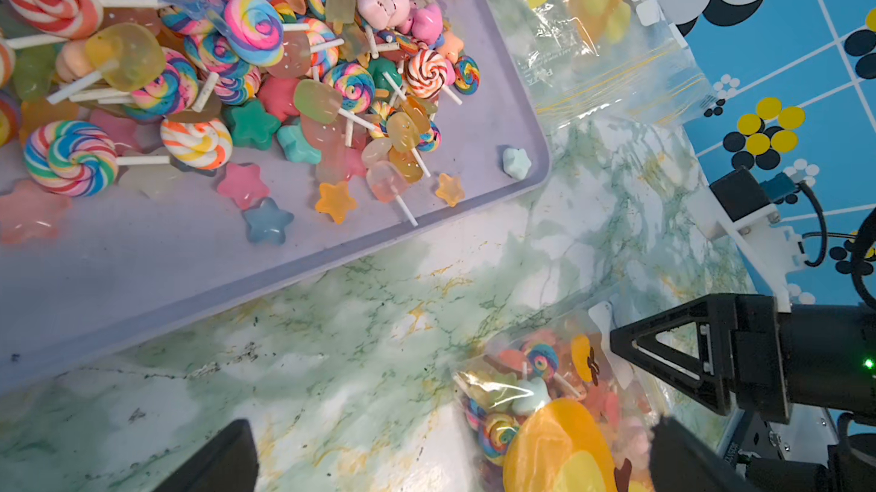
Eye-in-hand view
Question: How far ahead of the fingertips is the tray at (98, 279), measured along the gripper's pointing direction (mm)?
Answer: Approximately 64 mm.

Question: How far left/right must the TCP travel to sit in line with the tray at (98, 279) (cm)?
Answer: 13.2 cm left.

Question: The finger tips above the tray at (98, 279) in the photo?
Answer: No.

